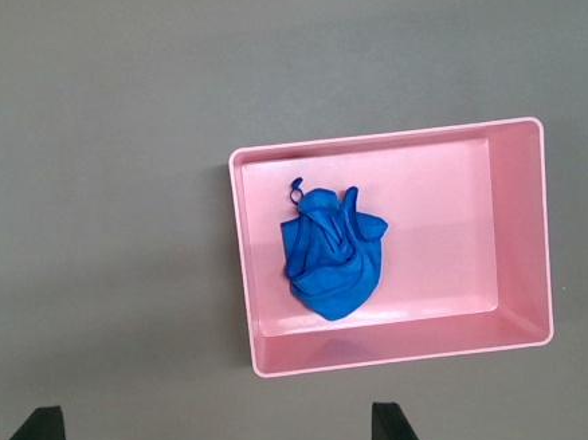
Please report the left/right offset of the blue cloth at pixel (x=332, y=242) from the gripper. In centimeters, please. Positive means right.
+10.6
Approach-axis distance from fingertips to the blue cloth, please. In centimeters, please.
43.3
